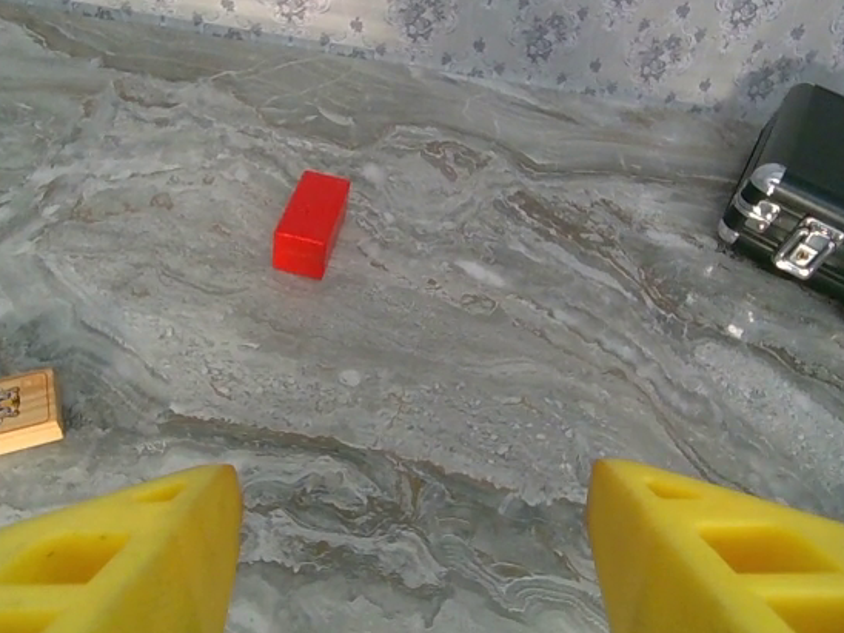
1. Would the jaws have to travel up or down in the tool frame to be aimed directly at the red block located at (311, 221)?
down
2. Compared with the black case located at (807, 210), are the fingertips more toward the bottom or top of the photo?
bottom
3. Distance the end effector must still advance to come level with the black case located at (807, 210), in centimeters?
29.4 centimeters
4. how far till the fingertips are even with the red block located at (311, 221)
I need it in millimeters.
247 millimeters
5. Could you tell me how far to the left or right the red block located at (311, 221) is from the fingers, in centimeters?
5.5 centimeters left
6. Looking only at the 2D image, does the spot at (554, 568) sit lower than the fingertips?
yes
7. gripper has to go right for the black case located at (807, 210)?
yes
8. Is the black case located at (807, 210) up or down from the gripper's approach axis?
down
